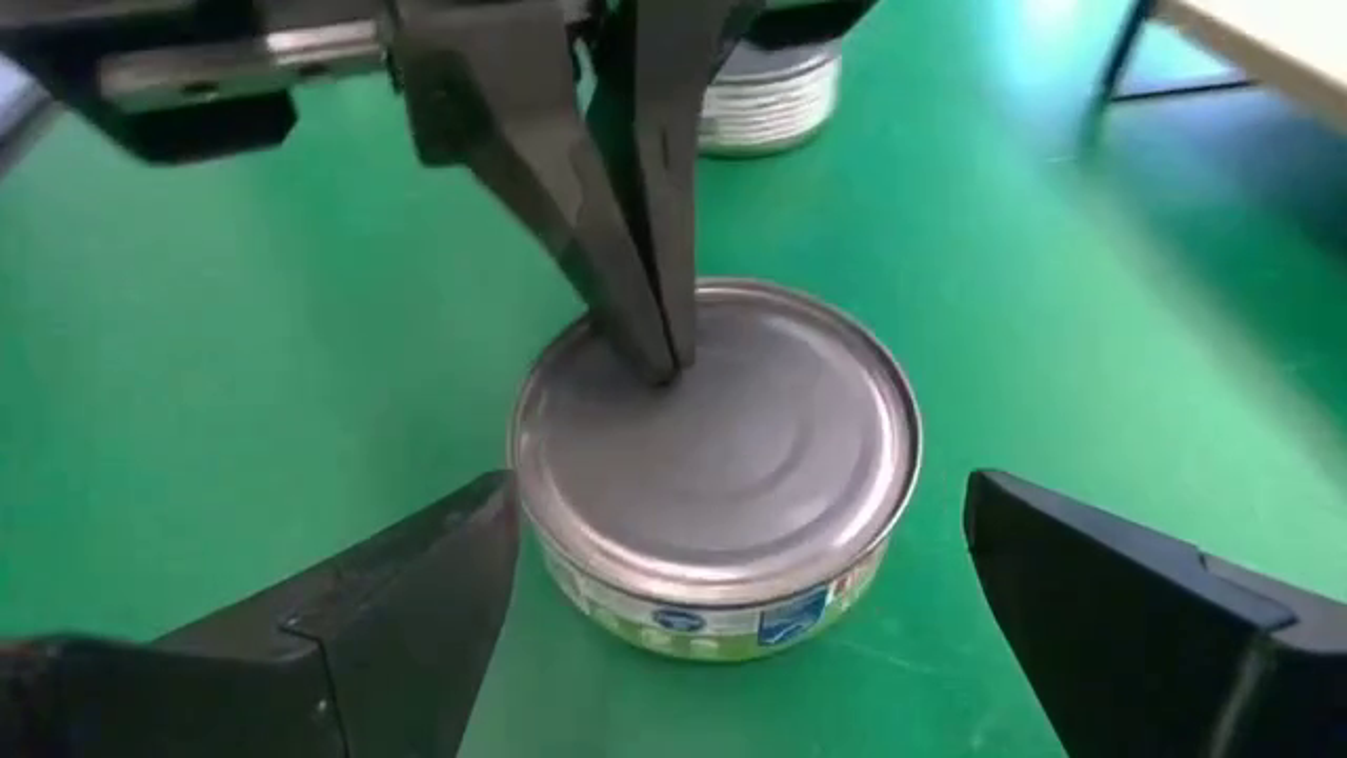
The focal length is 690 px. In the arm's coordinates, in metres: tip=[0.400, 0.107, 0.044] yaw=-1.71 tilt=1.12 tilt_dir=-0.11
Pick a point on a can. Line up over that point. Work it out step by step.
Can: pixel (716, 468)
Going straight down, the gripper lands at: (744, 558)
Offset right in the picture: about -0.005 m
Offset up in the picture: about 0.021 m
Picture right, in the arm's axes = (cos(yaw), sin(yaw)) = (cos(-1.71), sin(-1.71)) = (-0.139, -0.990)
Picture up, in the arm's axes = (-sin(yaw), cos(yaw)) = (0.990, -0.139)
Move = offset right * picture right + offset up * picture up = -0.005 * (-0.139, -0.990) + 0.021 * (0.990, -0.139) = (0.021, 0.002) m
New position = tip + move = (0.400, 0.107) + (0.021, 0.002) = (0.421, 0.109) m
Length of the move = sqrt(0.021^2 + 0.002^2) = 0.021 m
Lined up to begin with (within 0.02 m)? 0.021 >= 0.02, so no
